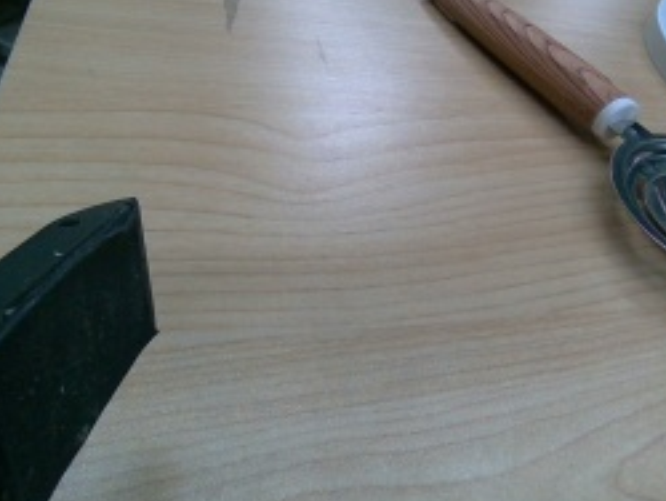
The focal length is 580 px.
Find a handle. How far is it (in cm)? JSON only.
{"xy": [568, 83], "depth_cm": 21.6}
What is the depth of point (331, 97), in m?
0.21
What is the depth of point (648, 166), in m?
0.19
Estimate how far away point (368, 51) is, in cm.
23.4
